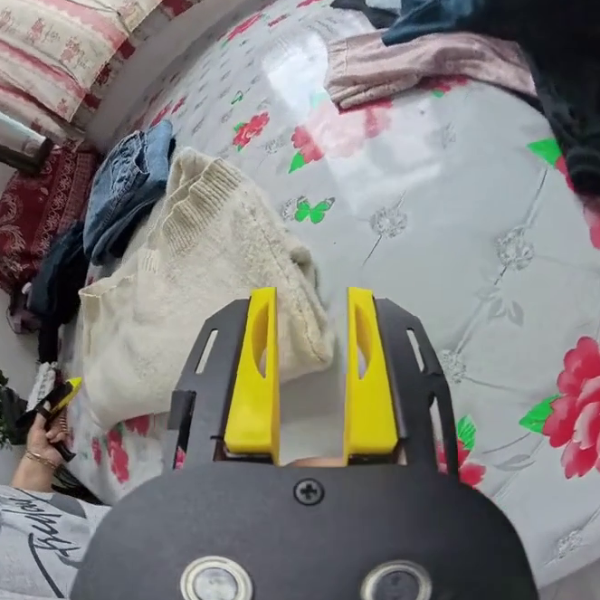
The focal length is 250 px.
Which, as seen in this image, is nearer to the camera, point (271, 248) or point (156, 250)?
point (271, 248)

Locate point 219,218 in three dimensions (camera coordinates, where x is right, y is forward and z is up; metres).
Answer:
(-0.107, 0.316, 0.107)

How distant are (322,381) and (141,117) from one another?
170.3 cm

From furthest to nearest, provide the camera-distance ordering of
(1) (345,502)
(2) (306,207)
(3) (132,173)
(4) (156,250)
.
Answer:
1. (3) (132,173)
2. (4) (156,250)
3. (2) (306,207)
4. (1) (345,502)

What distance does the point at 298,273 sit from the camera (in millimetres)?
256

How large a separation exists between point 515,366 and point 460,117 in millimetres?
289

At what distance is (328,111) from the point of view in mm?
334

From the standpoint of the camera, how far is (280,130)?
37.9 cm

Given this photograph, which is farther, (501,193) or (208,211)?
(208,211)

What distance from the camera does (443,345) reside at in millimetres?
204

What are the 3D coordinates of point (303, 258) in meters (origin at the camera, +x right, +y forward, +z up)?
(0.004, 0.270, 0.045)

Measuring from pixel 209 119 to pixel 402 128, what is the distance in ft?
1.723

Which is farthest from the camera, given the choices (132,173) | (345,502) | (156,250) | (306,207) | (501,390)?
(132,173)

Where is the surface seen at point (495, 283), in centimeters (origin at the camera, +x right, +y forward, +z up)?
(17.7, 19.0, 1.4)

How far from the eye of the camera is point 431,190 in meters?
0.235

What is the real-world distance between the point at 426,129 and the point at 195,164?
32.3cm

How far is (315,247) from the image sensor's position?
0.955 feet

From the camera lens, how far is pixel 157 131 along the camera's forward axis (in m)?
0.592

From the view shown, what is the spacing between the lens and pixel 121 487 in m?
0.416

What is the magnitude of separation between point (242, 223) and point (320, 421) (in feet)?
0.755

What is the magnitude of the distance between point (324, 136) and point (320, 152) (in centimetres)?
3.3

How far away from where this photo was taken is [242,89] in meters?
0.505

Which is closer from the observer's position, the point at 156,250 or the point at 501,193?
the point at 501,193
